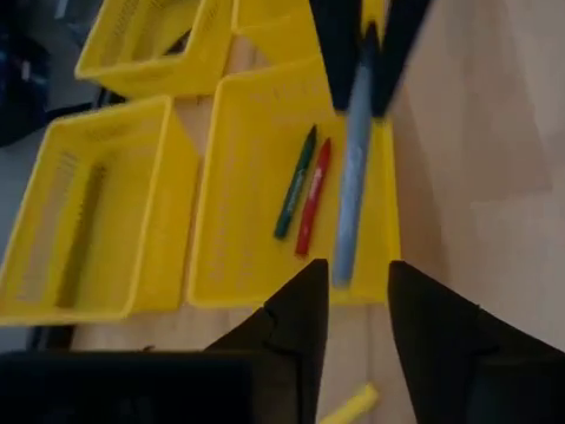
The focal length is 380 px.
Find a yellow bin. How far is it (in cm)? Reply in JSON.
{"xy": [93, 266], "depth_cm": 29.5}
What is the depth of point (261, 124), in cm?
27.7
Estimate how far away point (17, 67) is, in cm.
172.3
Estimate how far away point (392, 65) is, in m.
0.109
